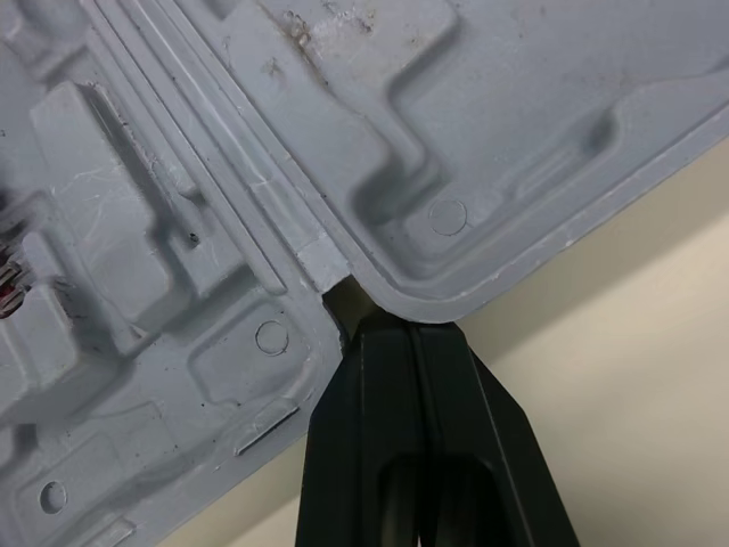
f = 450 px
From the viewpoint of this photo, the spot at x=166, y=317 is 9.5 centimetres away.
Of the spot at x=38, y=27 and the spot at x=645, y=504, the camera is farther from the spot at x=38, y=27.
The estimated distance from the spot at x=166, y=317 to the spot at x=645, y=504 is 10.7 centimetres.
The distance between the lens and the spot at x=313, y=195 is 8.6 centimetres.
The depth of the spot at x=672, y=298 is 9.4 centimetres.
